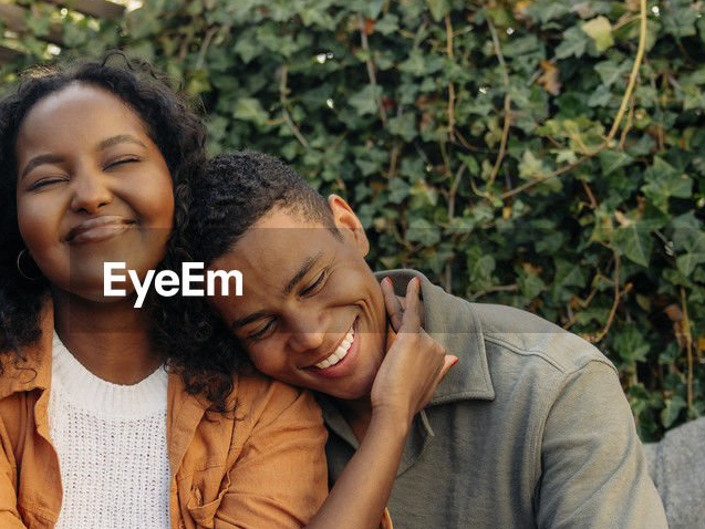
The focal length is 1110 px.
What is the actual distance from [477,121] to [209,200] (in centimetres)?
140

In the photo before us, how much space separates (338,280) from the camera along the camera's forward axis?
5.72ft

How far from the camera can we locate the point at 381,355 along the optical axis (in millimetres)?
1800

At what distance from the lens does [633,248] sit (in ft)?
9.07

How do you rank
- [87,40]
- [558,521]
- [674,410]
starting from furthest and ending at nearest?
[87,40] → [674,410] → [558,521]

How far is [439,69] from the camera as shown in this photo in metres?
3.11

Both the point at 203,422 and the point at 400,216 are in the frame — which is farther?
the point at 400,216

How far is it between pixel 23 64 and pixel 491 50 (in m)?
1.49

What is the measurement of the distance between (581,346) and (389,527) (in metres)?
0.44

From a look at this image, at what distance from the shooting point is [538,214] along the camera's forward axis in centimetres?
297

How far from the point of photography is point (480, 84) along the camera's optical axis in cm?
311

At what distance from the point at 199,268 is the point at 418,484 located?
500 mm

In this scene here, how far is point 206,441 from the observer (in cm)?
179

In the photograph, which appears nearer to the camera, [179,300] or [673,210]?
[179,300]

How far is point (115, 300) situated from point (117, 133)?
28 cm

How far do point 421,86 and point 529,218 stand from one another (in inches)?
19.4

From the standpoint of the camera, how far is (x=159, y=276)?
1.83m

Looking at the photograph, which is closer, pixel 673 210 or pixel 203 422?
pixel 203 422

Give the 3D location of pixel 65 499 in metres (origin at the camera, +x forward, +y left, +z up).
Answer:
(1.76, 0.46, -0.38)

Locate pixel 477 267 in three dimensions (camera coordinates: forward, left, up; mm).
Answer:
(3020, -336, -8)

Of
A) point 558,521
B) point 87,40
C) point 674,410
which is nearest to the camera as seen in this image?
point 558,521

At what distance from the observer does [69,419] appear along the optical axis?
5.91ft

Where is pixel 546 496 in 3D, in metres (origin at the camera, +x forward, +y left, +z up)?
(1.65, -0.29, -0.34)
